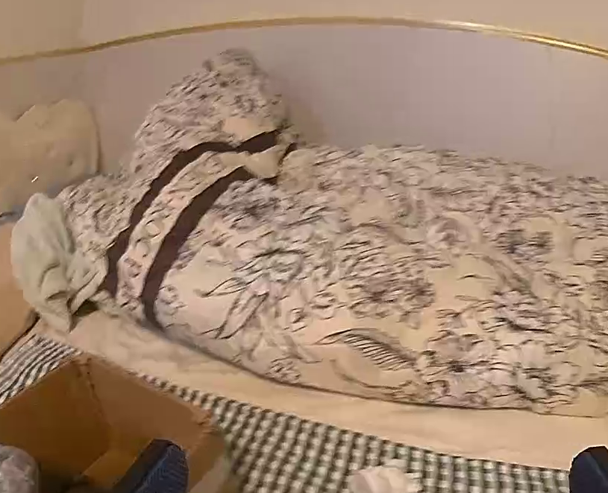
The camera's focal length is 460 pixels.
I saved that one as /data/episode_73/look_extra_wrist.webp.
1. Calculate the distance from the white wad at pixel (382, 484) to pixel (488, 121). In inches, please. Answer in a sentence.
The real-world distance between the white wad at pixel (382, 484) and pixel (488, 121) is approximately 39.8 inches.
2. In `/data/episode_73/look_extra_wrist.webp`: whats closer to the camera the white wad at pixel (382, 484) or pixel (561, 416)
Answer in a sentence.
Of the white wad at pixel (382, 484) and pixel (561, 416), nearest the camera position is the white wad at pixel (382, 484).
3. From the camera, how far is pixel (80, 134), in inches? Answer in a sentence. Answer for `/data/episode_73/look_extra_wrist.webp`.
Pixel (80, 134) lies at roughly 66.8 inches from the camera.
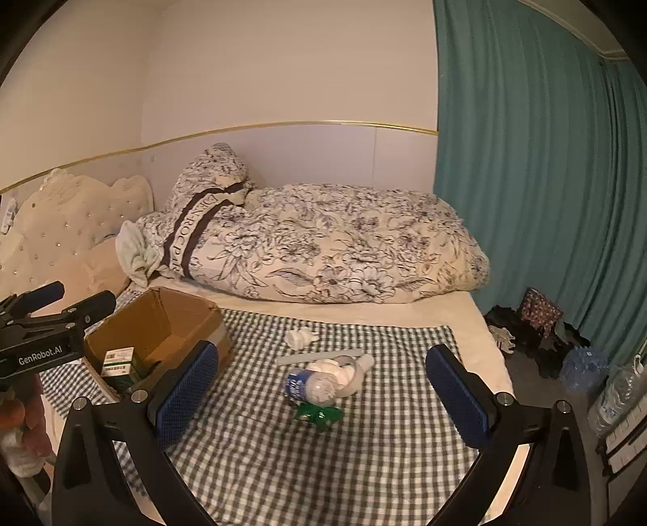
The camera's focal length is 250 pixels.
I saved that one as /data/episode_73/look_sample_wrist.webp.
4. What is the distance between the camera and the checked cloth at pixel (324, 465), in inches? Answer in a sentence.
From the lens, the checked cloth at pixel (324, 465) is about 12.3 inches away.
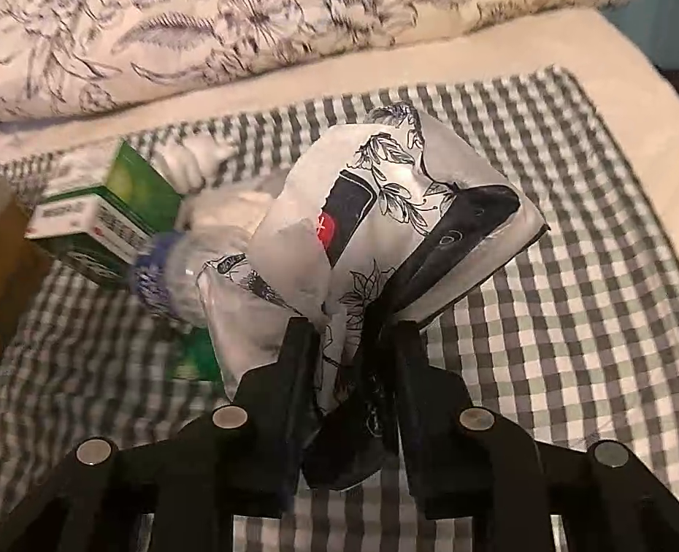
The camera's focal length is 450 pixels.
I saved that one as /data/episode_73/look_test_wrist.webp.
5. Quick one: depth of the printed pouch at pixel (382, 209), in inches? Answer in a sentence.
The z-distance from the camera to the printed pouch at pixel (382, 209) is 5.0 inches.
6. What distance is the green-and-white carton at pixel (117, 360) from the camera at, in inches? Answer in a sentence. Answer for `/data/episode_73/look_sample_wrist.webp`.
The green-and-white carton at pixel (117, 360) has a depth from the camera of 13.8 inches.
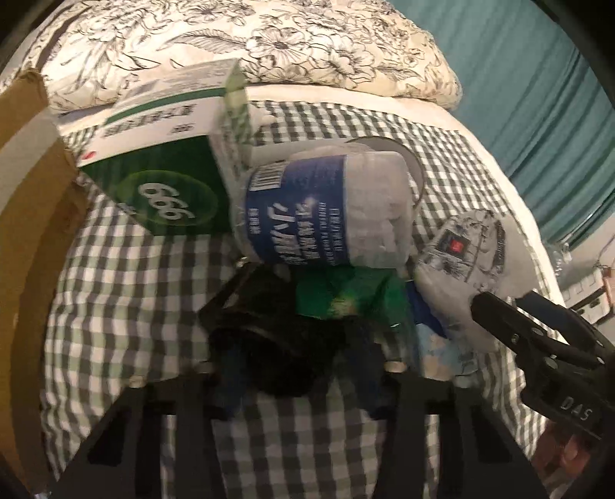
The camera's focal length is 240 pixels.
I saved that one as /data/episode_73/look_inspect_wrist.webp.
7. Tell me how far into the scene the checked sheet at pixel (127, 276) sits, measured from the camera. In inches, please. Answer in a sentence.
Relative to the camera, the checked sheet at pixel (127, 276) sits at a depth of 5.3 inches.
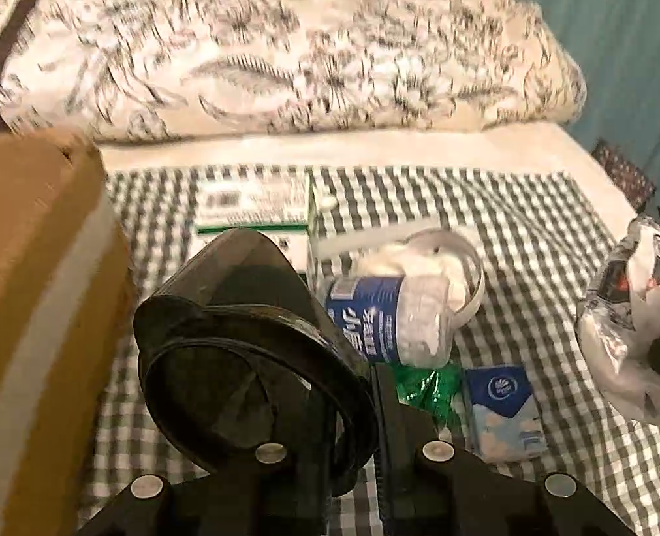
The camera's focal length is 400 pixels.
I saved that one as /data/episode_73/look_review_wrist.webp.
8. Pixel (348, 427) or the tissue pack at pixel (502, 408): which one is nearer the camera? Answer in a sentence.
In the comparison between pixel (348, 427) and the tissue pack at pixel (502, 408), the closer to the camera is pixel (348, 427).
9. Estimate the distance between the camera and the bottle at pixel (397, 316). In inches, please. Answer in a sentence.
The bottle at pixel (397, 316) sits 9.8 inches from the camera.
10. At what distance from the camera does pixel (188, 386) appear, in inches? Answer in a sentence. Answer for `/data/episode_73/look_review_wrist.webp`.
From where the picture was taken, pixel (188, 386) is about 4.5 inches away.
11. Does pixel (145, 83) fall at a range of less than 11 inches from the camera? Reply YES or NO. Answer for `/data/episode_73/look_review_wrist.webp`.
NO.
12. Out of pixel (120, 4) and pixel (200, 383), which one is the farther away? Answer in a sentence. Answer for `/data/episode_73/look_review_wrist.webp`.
Between pixel (120, 4) and pixel (200, 383), the greater distance from the camera belongs to pixel (120, 4).
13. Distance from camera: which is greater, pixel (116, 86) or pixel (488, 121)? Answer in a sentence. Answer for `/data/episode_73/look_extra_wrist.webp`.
Of the pair pixel (116, 86) and pixel (488, 121), the one farther out is pixel (116, 86).
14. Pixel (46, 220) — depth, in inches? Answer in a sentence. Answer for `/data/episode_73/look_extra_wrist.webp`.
The distance between the lens and pixel (46, 220) is 34.2 inches.
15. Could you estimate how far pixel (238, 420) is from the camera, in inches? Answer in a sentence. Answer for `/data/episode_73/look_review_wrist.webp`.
Pixel (238, 420) has a depth from the camera of 4.8 inches.
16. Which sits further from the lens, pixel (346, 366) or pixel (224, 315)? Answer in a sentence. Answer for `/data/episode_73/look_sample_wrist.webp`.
Given pixel (224, 315) and pixel (346, 366), the farther one from the lens is pixel (224, 315).
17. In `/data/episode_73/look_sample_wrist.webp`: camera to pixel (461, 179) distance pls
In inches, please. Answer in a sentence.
Looking through the camera, pixel (461, 179) is about 46.5 inches away.
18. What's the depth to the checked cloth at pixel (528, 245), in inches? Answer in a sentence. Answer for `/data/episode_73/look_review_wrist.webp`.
The camera sees the checked cloth at pixel (528, 245) at a depth of 15.5 inches.
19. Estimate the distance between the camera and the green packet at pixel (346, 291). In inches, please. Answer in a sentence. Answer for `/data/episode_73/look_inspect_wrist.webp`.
The camera is separated from the green packet at pixel (346, 291) by 4.8 inches.
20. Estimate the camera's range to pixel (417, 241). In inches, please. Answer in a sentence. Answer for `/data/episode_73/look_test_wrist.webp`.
From the look of it, pixel (417, 241) is 4.9 inches from the camera.
